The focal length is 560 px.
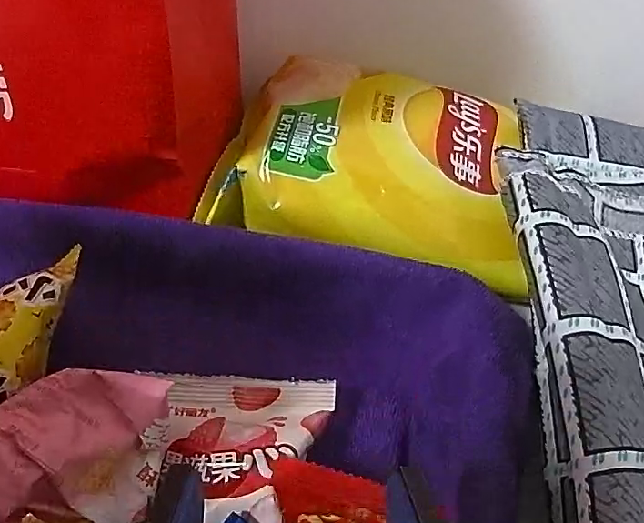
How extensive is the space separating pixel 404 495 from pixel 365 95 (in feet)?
0.64

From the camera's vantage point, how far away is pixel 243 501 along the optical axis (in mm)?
148

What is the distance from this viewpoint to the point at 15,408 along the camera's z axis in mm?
133

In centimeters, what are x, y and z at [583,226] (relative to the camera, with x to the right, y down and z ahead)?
(9.5, -1.5, 19.0)

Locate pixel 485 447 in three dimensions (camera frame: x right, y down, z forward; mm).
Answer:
(50, 54, 157)

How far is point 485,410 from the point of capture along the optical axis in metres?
0.17

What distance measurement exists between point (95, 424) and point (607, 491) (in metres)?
0.14

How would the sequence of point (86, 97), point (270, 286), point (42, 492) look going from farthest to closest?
point (270, 286)
point (86, 97)
point (42, 492)

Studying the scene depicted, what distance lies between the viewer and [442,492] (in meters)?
0.15

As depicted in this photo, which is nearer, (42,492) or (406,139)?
(42,492)

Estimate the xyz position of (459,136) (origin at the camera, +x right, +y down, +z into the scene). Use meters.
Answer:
(0.062, -0.057, 0.246)

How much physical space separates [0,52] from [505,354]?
206mm

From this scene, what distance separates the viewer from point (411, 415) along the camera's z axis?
0.601ft

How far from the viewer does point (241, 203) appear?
226 mm

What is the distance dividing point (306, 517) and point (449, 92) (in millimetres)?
210

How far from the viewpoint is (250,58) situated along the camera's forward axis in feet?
0.96

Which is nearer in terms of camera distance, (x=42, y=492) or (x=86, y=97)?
(x=42, y=492)

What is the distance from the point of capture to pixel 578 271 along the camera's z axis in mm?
172

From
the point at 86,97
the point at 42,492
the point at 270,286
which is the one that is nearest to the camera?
the point at 42,492

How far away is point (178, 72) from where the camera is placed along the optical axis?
0.18m

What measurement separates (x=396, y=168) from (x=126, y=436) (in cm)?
15.0

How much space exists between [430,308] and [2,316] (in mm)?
147

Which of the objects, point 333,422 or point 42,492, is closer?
point 42,492
